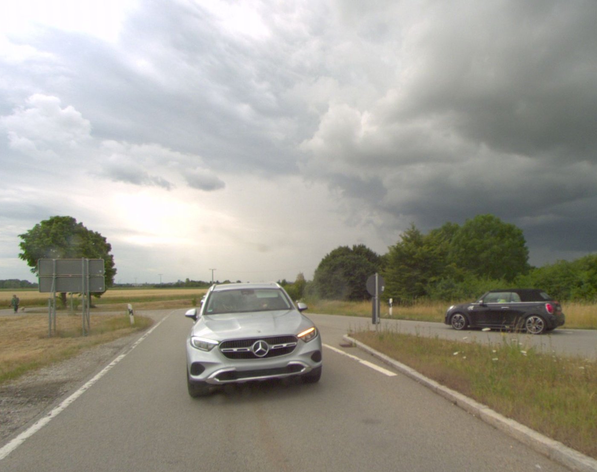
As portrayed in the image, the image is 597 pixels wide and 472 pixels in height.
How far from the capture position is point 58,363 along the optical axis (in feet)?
32.2

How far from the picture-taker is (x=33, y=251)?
3589 cm

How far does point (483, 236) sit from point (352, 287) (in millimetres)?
16080

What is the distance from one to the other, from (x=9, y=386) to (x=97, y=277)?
9086 mm

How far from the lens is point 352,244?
184 ft

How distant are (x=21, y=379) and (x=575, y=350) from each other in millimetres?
11930

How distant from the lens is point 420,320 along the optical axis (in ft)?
57.2

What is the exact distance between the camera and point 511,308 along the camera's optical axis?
1083cm

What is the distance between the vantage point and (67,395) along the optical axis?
23.8ft

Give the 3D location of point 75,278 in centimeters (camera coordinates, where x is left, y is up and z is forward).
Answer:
(813, -173, 1621)

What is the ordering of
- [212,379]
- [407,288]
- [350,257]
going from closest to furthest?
[212,379] < [407,288] < [350,257]

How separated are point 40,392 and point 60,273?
9.96 metres

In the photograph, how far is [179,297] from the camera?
229 feet

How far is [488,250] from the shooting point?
97.9ft

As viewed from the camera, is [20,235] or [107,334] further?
[20,235]

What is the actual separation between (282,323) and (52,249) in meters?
36.0

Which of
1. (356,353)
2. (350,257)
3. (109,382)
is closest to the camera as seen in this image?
(109,382)

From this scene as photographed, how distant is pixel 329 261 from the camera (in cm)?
4773

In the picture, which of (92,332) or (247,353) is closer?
(247,353)

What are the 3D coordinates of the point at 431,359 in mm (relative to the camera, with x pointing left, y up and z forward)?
(-2554, -2323, 6786)

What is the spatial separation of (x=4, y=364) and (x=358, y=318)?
1528cm

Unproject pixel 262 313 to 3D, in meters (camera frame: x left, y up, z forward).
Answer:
(0.61, -1.47, 7.38)

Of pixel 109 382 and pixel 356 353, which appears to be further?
pixel 356 353
